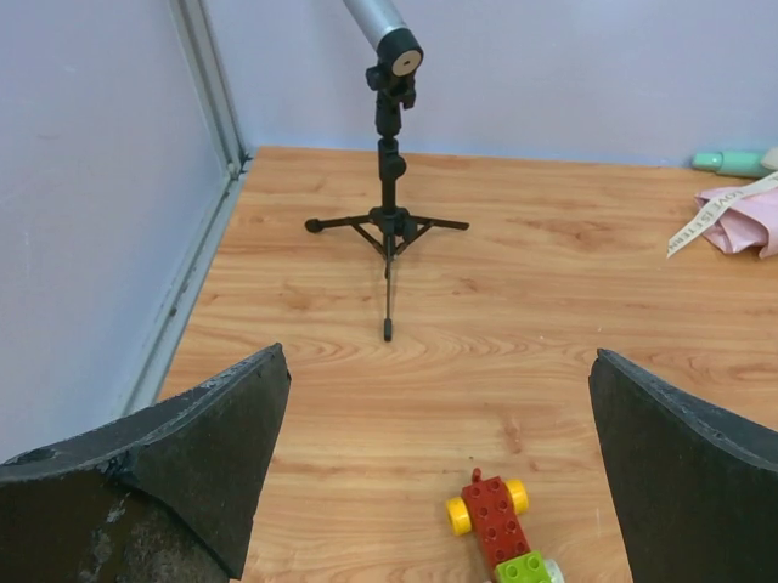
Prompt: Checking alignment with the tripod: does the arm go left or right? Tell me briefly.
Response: Left, no doubt.

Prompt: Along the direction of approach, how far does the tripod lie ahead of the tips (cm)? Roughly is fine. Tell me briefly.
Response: 32 cm forward.

